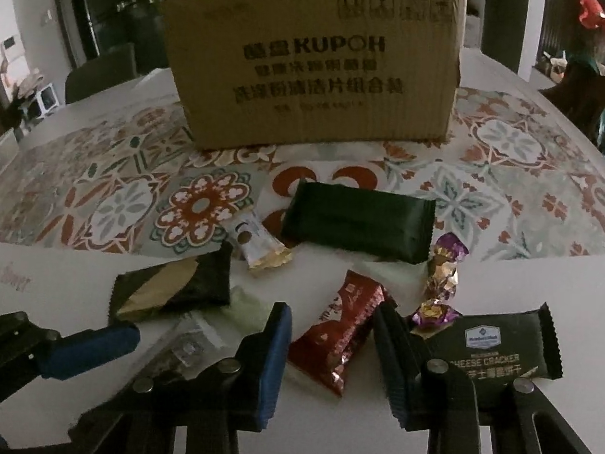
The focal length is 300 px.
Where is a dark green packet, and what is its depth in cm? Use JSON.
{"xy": [388, 225], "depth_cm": 16.8}
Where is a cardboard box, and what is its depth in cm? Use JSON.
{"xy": [329, 52], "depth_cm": 18.5}
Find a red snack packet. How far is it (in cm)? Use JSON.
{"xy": [323, 351], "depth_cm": 11.3}
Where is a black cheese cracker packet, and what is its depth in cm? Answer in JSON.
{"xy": [190, 284], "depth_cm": 14.1}
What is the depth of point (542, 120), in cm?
28.7
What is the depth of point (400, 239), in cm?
16.2
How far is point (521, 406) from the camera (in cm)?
5.5
